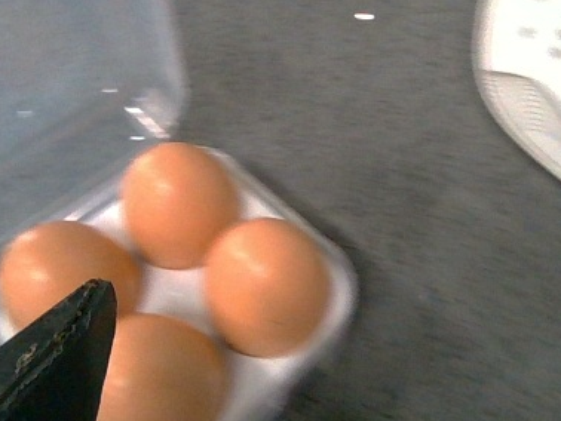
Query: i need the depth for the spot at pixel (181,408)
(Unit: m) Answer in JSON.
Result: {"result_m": 0.167}
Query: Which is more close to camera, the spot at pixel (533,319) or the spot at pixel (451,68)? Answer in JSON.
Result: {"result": "spot at pixel (533,319)"}
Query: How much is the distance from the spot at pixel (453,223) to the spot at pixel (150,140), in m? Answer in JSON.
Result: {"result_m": 0.132}
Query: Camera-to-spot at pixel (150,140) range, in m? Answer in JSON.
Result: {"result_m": 0.235}
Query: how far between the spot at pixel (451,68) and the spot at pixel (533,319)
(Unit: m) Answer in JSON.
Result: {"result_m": 0.146}
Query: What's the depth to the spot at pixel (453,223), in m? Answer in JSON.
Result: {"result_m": 0.255}
